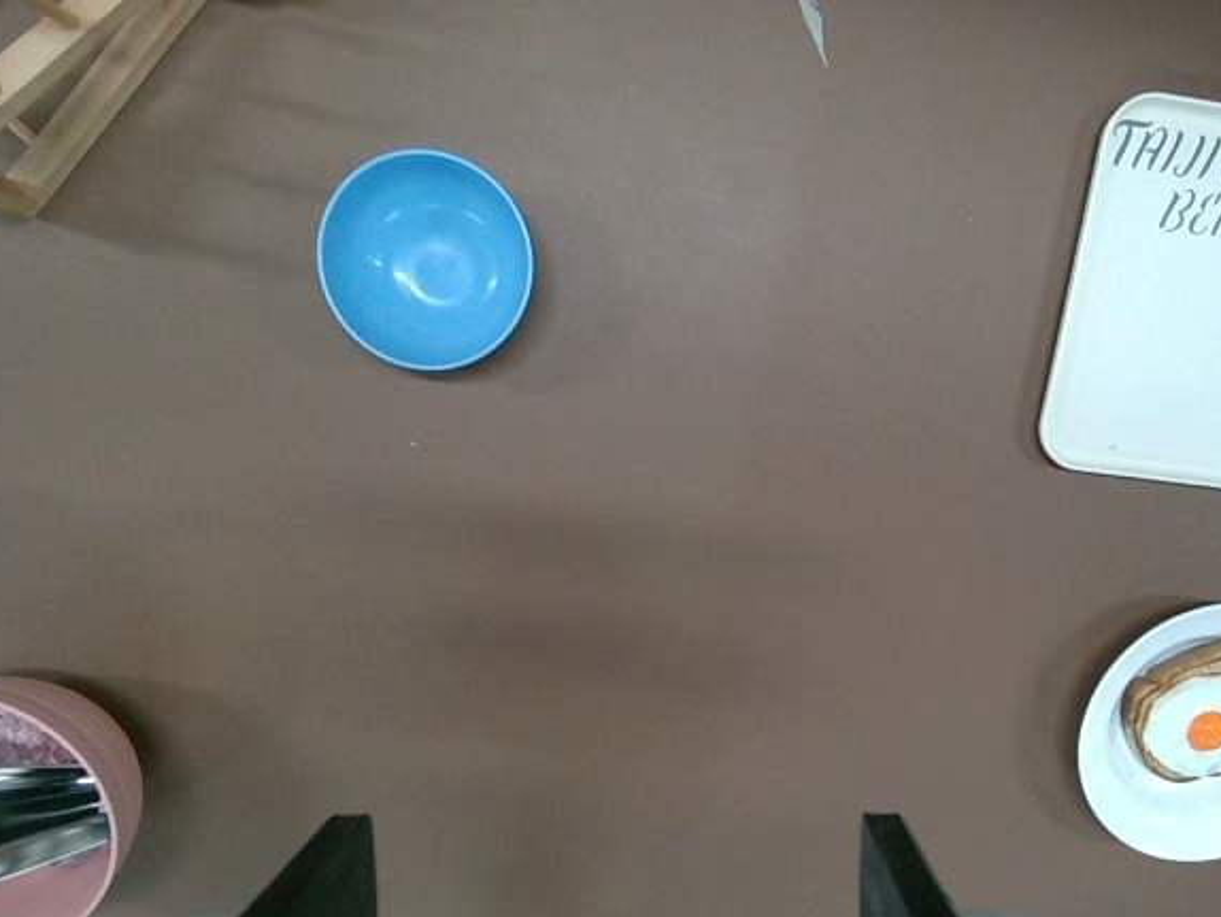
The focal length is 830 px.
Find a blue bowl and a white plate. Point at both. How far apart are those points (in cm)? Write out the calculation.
Blue bowl: pixel (422, 243), depth ~ 54.7 cm
White plate: pixel (1215, 818), depth ~ 67.0 cm
Difference in the image plane ~ 74.8 cm
Depth difference = 67.0 - 54.7 = 12.3 cm
Distance = sqrt(difference in the image plane**2 + depth difference**2) = sqrt(74.8**2 + 12.3**2) = 75.8 cm
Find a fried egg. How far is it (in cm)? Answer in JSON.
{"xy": [1207, 722], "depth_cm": 62.7}
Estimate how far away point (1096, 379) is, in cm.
60.8
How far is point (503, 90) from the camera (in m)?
0.546
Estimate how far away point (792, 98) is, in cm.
55.7
